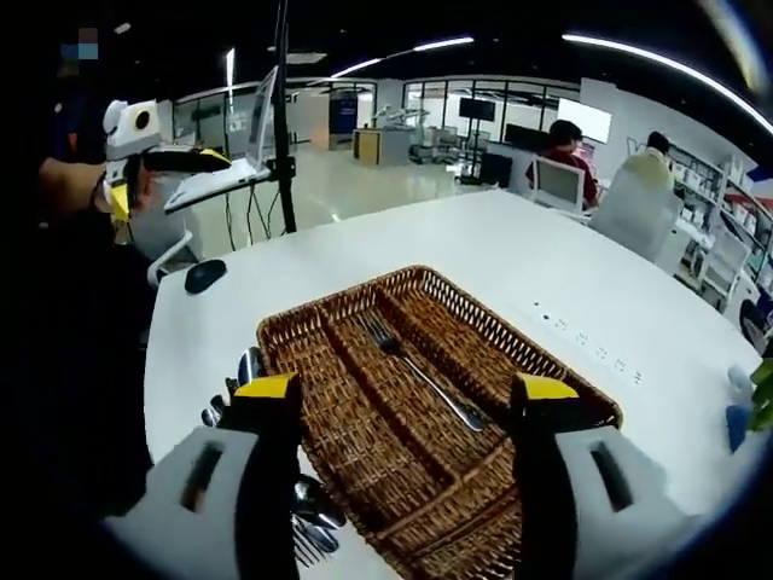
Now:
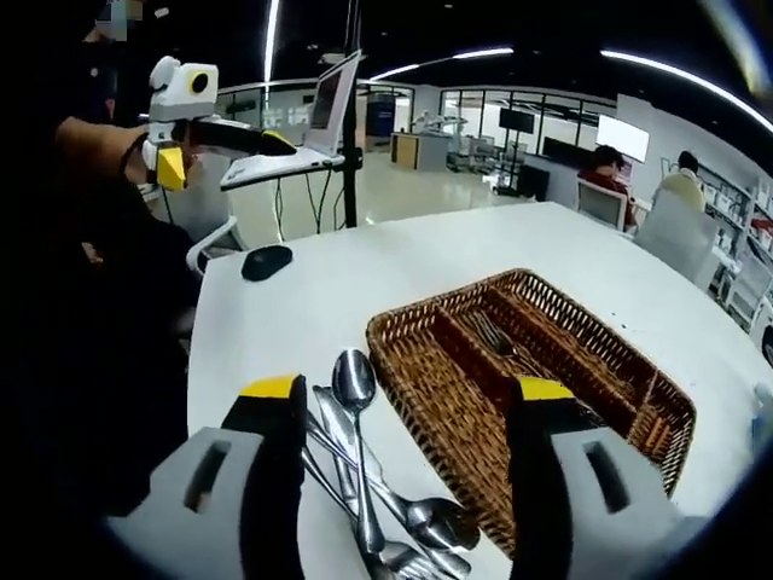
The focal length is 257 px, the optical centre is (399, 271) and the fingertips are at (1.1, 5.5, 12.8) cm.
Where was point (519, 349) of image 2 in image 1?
[407, 346]
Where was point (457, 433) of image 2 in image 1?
[330, 421]
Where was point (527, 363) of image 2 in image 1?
[410, 359]
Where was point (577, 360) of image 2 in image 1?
[453, 357]
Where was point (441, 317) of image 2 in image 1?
[323, 317]
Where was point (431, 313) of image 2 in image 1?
[318, 314]
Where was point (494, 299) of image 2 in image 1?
[382, 297]
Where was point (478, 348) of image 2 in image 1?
[347, 345]
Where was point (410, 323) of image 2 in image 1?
[300, 323]
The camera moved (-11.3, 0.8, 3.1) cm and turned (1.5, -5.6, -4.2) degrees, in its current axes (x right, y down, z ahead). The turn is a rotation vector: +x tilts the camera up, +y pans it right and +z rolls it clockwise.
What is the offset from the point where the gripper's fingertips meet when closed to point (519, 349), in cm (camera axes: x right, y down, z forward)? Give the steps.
Same point in image 1: (407, 346)
Lens distortion: too large to triangulate
Estimated depth ≈ 27.5 cm
Right of the camera ≈ 14.5 cm
Down from the camera ≈ 9.5 cm
Offset = (right, down, depth) - fingertips = (14.5, 9.5, 27.5) - (1.1, 5.5, 12.8) = (13.4, 4.0, 14.7) cm
Between the fingers? no
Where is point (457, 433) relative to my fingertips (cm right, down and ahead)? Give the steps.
Same point in image 1: (330, 421)
Lens distortion: too large to triangulate
Estimated depth ≈ 19.5 cm
Right of the camera ≈ 5.2 cm
Down from the camera ≈ 14.7 cm
Offset = (right, down, depth) - fingertips = (5.2, 14.7, 19.5) - (1.1, 5.5, 12.8) = (4.1, 9.2, 6.7) cm
Between the fingers? no
